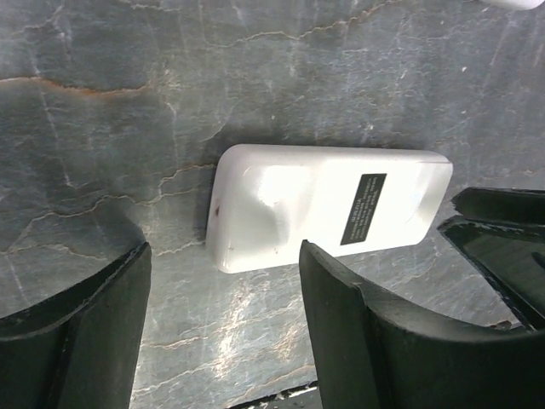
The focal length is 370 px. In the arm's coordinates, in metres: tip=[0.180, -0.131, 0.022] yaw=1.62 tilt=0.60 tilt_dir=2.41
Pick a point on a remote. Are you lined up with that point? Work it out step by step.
Remote: pixel (328, 204)
Where the gripper would land if it went straight down: (224, 252)
Offset right in the image ~ 0.049 m
Offset up in the image ~ 0.013 m
Image right, in the arm's axes = (cos(yaw), sin(yaw)) = (cos(1.62), sin(1.62)) = (-0.049, 0.999)
Image up, in the arm's axes = (-sin(yaw), cos(yaw)) = (-0.999, -0.049)
Move = offset right * image right + offset up * image up = 0.049 * (-0.049, 0.999) + 0.013 * (-0.999, -0.049) = (-0.015, 0.048) m
Goal = tip + move = (0.180, -0.131) + (-0.015, 0.048) = (0.165, -0.083) m
Distance to move = sqrt((-0.015)**2 + 0.048**2) = 0.050 m
Lined up (within 0.02 m)? 0.050 >= 0.02, so no
